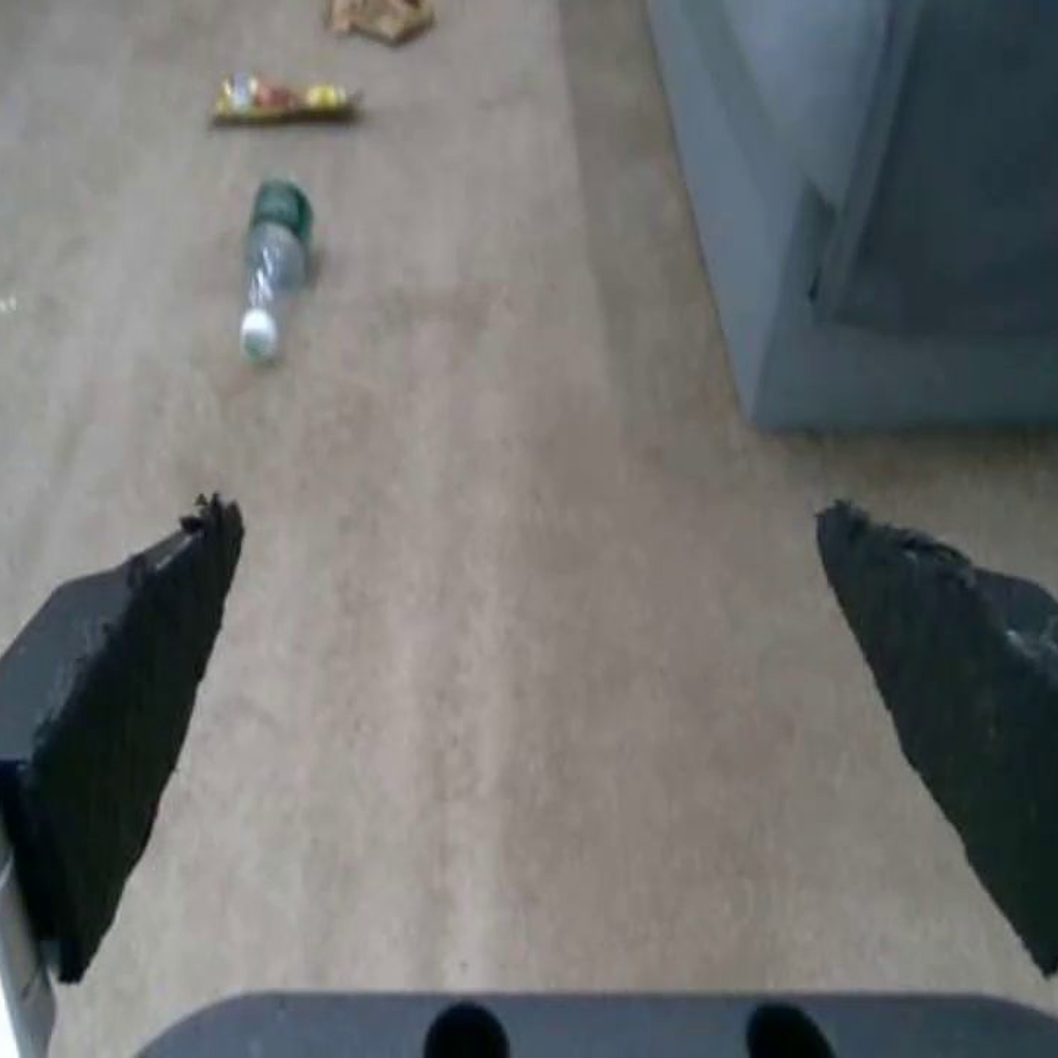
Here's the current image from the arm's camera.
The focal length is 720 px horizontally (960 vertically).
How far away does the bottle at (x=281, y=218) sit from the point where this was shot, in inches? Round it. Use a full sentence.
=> From the viewpoint of this photo, the bottle at (x=281, y=218) is 27 in away.
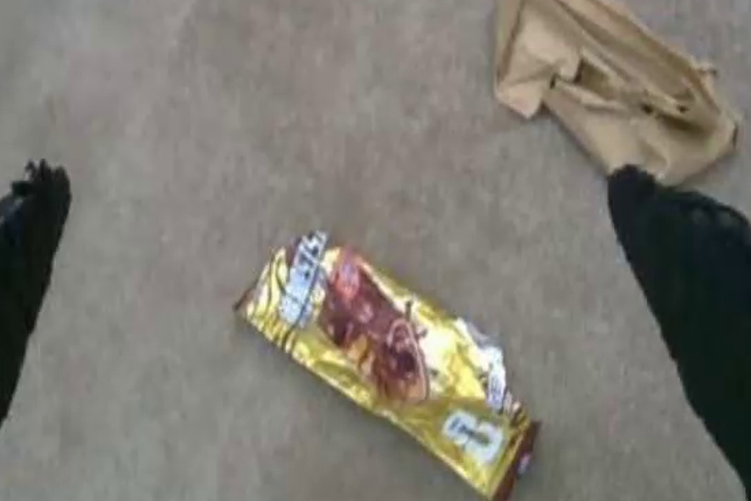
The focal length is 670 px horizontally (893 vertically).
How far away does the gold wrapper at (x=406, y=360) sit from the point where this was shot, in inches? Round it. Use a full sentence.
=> From the viewpoint of this photo, the gold wrapper at (x=406, y=360) is 16 in away.
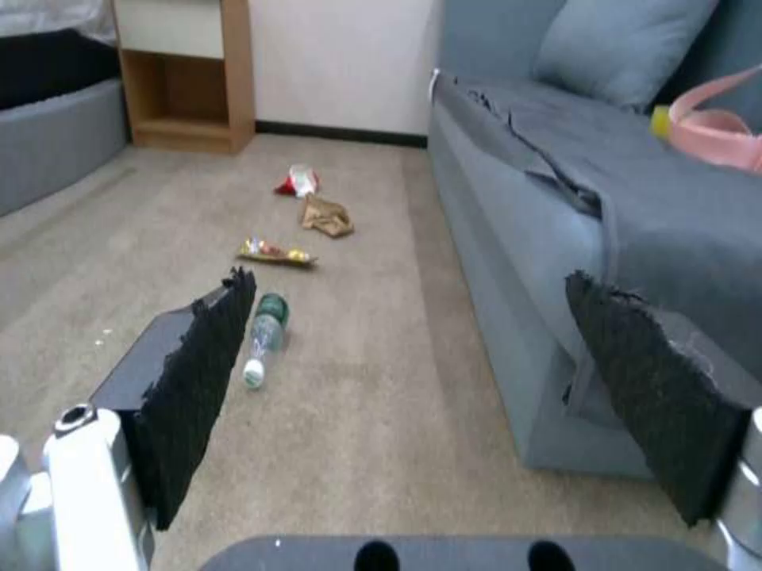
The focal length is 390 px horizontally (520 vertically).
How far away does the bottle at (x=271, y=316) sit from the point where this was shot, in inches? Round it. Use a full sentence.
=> From the viewpoint of this photo, the bottle at (x=271, y=316) is 27 in away.
